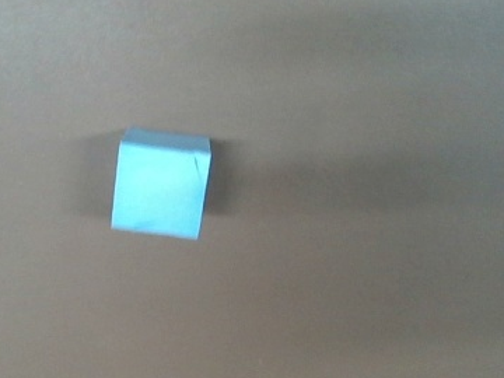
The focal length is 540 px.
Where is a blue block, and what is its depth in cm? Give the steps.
Pixel: (161, 167)
Edge pixels: (117, 177), (205, 188)
Apparent span = √((205 - 117)² + (188 - 177)²) = 89 px
True span ≈ 6.1 cm
Depth = focal length · true span / apparent span = 540 · 6.1 / 89 = 37.0 cm
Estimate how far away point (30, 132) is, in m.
0.416
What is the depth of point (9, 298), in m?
0.474
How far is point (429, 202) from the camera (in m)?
0.429
